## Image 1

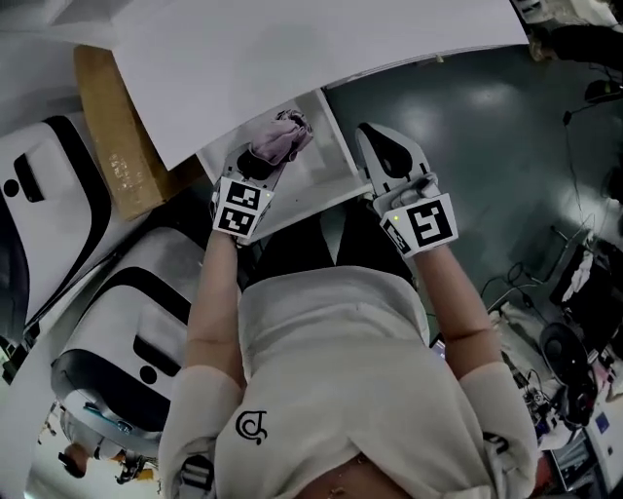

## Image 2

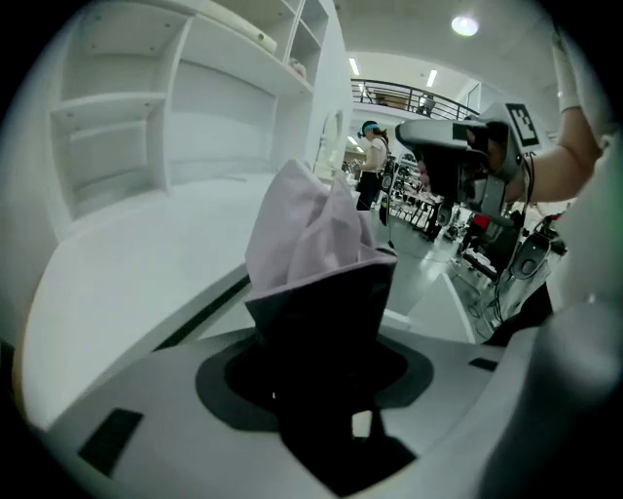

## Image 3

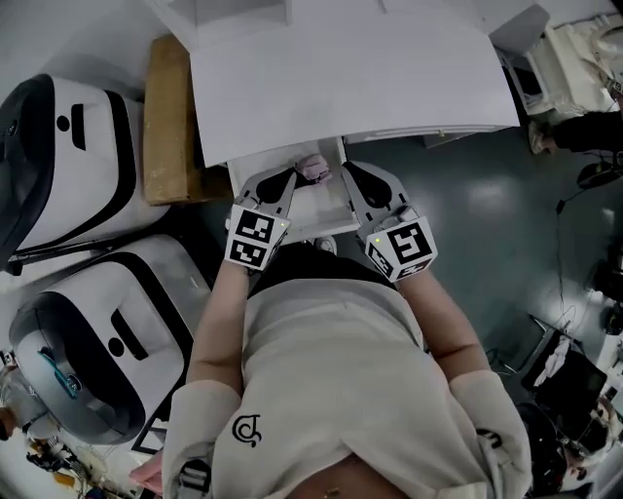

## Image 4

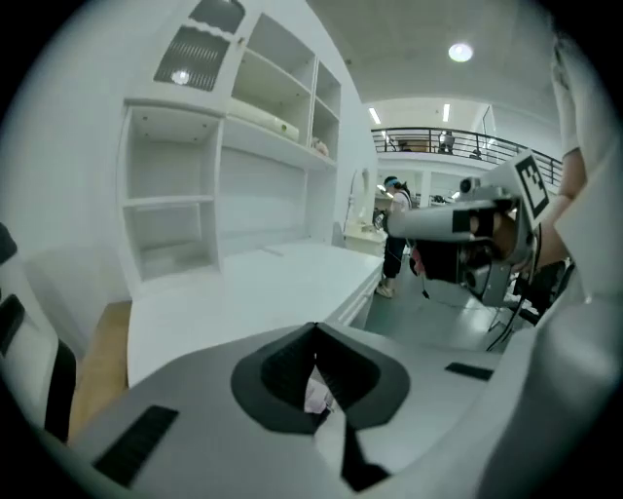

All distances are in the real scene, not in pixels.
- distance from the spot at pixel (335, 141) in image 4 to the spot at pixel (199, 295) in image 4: 99 cm
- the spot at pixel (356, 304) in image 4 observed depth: 48 cm
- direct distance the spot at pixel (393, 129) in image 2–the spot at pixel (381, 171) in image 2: 295 cm
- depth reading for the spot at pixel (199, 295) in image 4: 32 cm
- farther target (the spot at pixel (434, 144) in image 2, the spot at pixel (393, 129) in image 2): The spot at pixel (393, 129) in image 2
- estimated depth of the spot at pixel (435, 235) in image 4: 10 cm
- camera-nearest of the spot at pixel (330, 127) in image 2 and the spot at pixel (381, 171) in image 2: The spot at pixel (330, 127) in image 2
